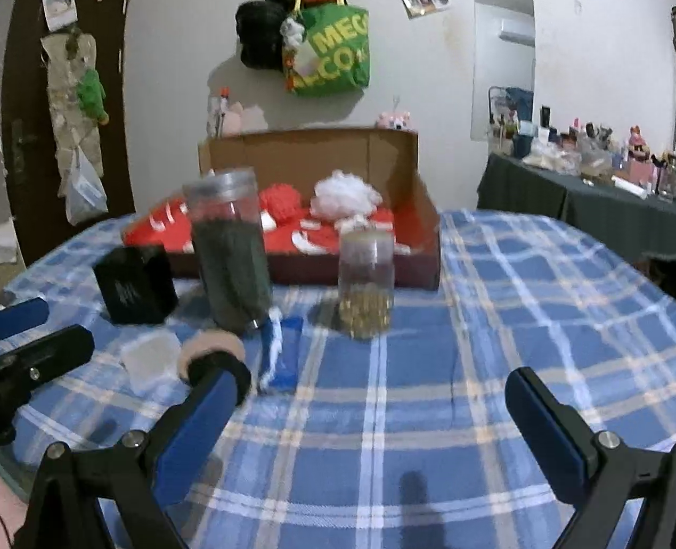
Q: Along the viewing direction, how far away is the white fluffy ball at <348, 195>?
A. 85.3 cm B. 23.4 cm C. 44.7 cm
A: C
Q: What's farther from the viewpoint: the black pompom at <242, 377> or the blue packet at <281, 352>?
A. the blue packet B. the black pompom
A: A
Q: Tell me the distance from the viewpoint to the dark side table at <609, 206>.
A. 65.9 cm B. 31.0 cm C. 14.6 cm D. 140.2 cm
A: A
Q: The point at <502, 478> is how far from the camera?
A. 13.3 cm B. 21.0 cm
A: A
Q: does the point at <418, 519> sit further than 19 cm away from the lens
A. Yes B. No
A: B
